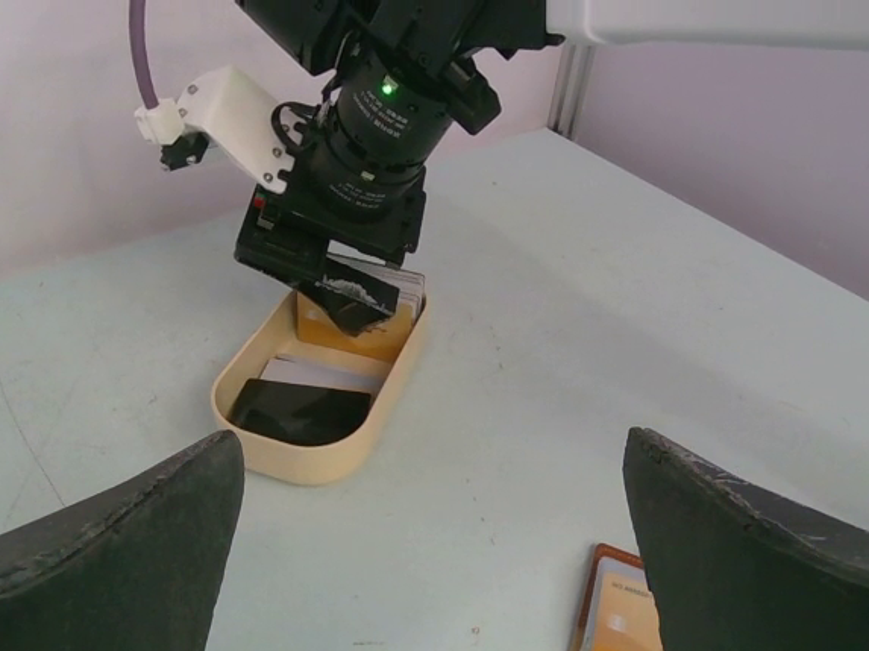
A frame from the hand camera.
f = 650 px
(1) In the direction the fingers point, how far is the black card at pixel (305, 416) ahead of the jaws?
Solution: 16.5 centimetres
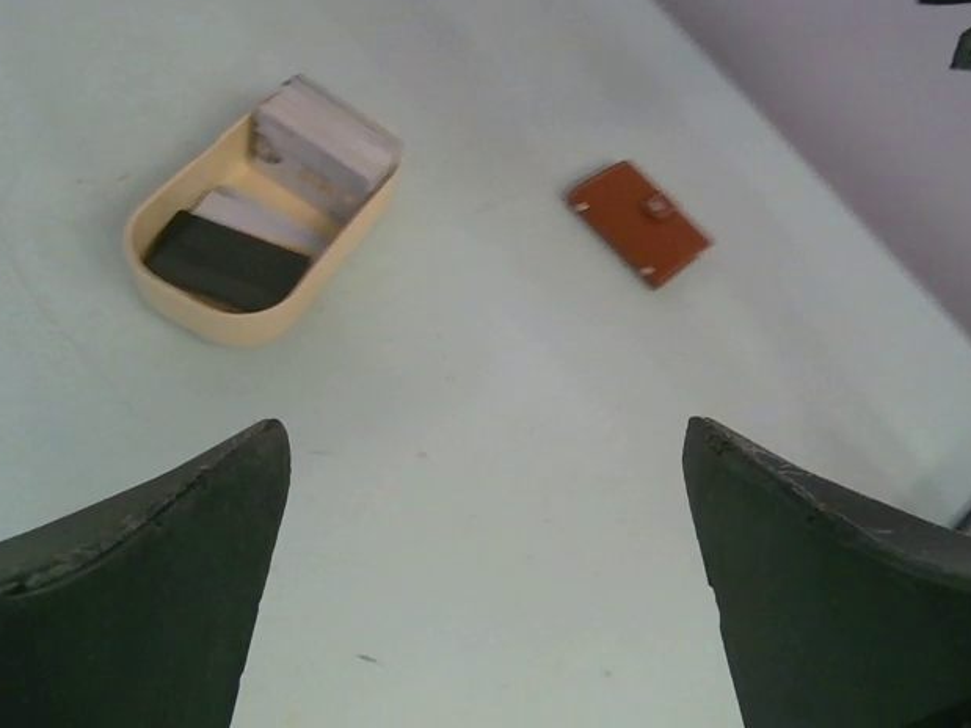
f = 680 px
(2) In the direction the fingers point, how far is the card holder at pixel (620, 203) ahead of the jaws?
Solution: 35.8 centimetres
